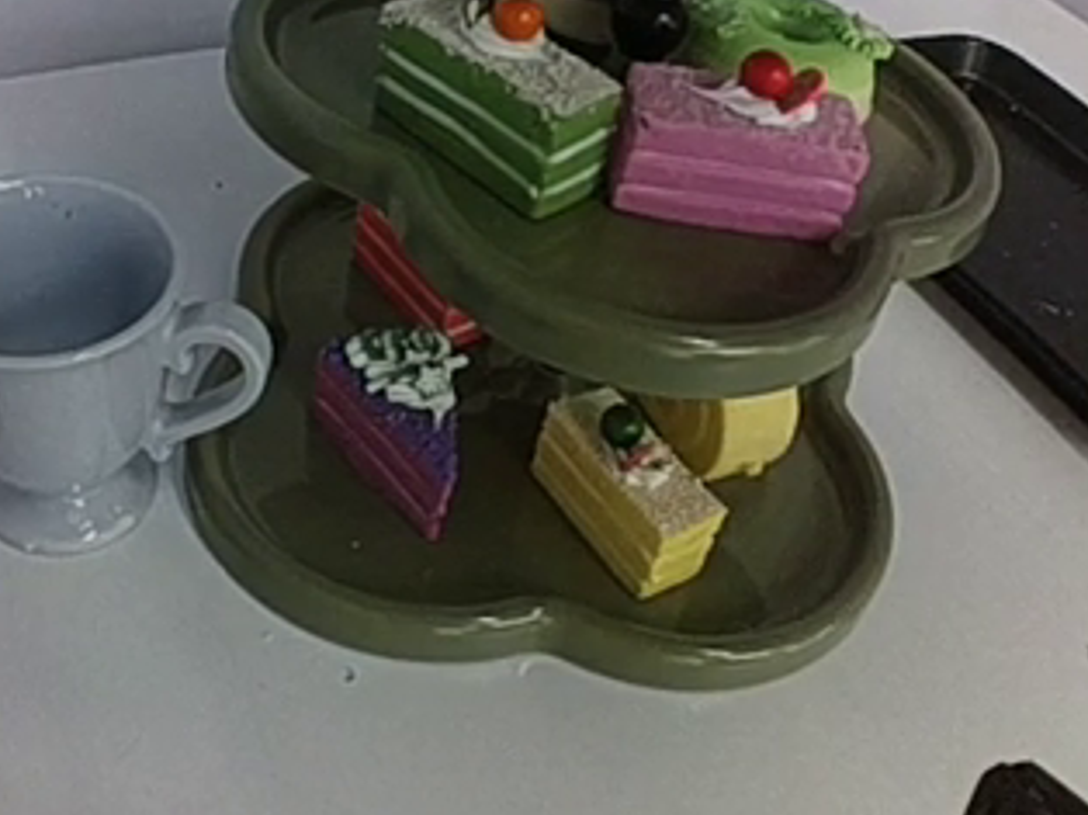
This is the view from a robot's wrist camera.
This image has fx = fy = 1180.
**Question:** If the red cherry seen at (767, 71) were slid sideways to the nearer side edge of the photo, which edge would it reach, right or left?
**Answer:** right

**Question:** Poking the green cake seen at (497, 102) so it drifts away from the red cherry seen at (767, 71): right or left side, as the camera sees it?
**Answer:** right

